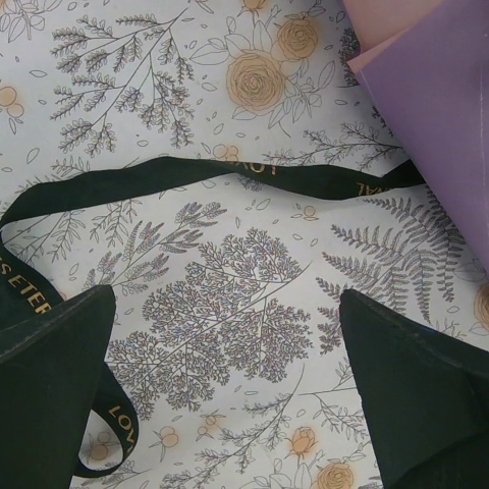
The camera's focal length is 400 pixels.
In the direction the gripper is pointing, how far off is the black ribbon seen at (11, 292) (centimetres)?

roughly 5.6cm

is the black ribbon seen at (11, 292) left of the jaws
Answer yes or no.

yes

